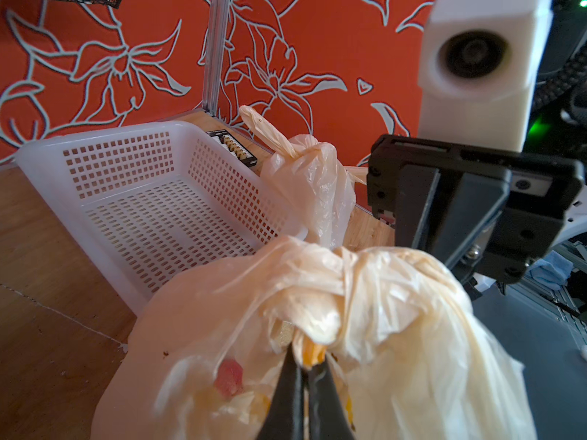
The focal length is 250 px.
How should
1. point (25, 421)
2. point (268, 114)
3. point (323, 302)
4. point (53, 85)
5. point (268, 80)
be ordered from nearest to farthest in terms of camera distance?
point (323, 302), point (25, 421), point (53, 85), point (268, 80), point (268, 114)

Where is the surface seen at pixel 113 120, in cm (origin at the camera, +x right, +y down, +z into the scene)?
(-41.6, -21.8, 59.0)

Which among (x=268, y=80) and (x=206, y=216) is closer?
(x=206, y=216)

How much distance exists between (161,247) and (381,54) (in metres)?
0.613

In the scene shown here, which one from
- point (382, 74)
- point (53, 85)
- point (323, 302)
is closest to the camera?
point (323, 302)

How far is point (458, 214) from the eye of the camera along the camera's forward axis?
0.389 feet

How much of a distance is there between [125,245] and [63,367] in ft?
0.531

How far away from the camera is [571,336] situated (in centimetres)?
61.5

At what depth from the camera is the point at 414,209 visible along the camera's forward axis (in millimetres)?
132

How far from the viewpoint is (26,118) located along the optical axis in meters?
0.453

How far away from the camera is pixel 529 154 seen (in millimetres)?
121

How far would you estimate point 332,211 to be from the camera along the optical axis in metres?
0.415

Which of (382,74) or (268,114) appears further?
(268,114)

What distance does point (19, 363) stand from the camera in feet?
0.944

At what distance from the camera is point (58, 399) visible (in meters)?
0.278

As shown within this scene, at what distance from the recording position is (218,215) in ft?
1.667

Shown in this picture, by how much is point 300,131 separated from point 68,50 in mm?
525

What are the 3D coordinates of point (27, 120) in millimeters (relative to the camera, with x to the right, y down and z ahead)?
(-469, -165, 456)

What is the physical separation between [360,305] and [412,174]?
0.084 meters

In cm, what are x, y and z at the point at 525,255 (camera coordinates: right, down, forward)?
(13.4, 1.9, 13.7)

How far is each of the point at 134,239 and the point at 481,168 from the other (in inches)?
18.31

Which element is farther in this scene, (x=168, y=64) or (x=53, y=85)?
(x=168, y=64)

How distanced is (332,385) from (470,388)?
0.044m

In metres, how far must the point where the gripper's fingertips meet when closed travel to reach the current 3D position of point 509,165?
0.135

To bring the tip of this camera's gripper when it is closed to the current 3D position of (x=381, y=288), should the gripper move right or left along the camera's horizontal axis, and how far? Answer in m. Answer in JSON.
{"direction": "right", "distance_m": 0.027}

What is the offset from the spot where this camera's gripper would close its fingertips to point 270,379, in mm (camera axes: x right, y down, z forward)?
(-14, 11, 3)

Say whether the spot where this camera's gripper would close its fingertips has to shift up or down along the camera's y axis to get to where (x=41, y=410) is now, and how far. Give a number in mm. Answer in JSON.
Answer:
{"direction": "down", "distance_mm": 133}
